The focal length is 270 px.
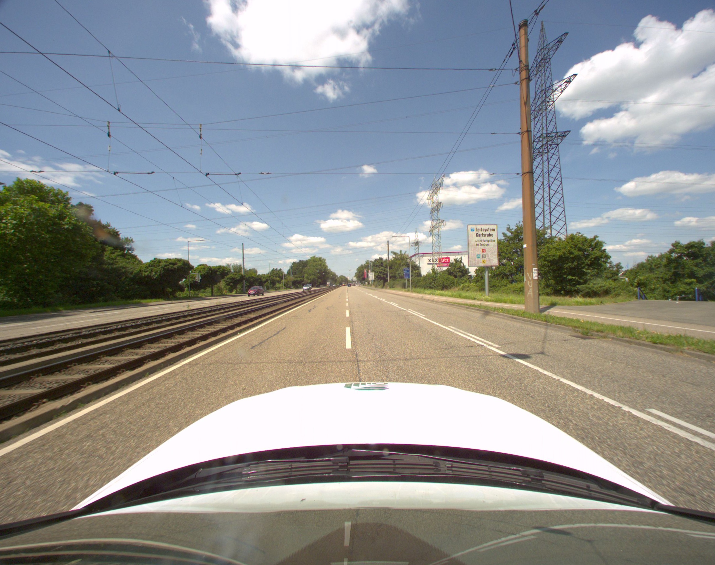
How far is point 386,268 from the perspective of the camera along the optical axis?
68.9m

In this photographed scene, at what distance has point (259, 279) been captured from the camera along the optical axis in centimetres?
6648

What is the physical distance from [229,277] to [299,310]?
152 ft

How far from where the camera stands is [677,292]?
2730 centimetres

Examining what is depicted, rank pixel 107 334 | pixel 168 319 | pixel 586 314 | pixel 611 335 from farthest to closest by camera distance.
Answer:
pixel 168 319 > pixel 586 314 > pixel 107 334 > pixel 611 335

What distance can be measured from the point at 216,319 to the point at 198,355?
8195mm

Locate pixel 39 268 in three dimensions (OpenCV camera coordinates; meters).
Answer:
(-26.53, -1.04, 21.94)

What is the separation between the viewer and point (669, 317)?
9.60m

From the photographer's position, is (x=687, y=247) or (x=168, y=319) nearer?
(x=168, y=319)

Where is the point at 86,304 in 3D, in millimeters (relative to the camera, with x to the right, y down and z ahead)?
(-30172, 2596, 29215)

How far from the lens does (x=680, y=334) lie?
5.95 metres

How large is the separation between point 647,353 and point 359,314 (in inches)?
388

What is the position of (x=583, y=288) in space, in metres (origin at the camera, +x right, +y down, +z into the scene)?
(17.51, 0.64, 21.24)

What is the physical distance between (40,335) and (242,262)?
54.1 metres

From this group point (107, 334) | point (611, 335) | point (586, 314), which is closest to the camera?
point (611, 335)

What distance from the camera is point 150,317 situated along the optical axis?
15.1 meters

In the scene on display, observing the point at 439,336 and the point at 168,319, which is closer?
the point at 439,336

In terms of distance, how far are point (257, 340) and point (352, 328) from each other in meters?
3.04

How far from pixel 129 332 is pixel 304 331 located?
305 inches

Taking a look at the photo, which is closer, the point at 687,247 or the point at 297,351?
the point at 297,351

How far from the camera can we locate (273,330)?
9.05m

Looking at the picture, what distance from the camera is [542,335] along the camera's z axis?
7327 mm

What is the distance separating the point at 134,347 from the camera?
7.45 meters
